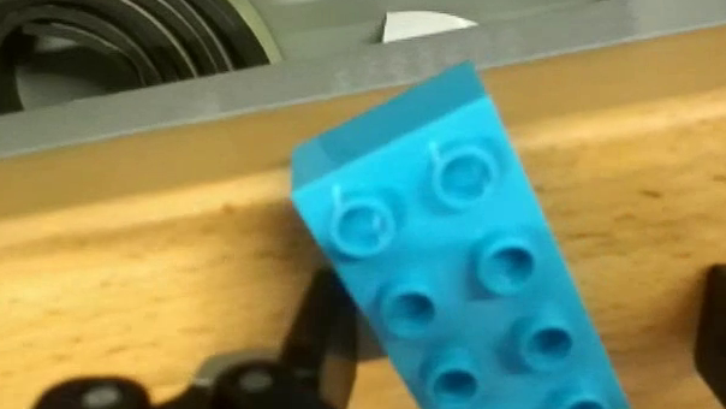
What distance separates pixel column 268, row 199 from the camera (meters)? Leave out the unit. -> 0.153
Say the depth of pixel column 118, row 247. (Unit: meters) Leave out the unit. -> 0.154
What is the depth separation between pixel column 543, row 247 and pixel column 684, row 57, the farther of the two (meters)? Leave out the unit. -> 0.028
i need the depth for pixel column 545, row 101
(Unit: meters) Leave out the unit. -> 0.160
